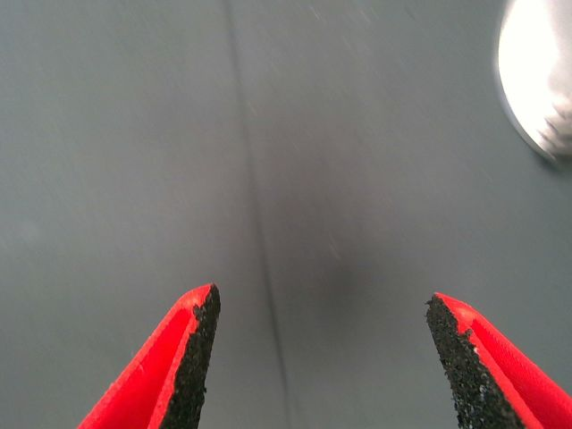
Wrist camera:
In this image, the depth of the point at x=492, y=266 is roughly 21.6 cm.
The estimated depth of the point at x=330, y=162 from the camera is 19.8 cm.
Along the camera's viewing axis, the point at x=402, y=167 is 20.0 cm out.
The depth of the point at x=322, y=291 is 21.5 cm.
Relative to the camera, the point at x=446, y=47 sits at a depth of 18.7 cm.
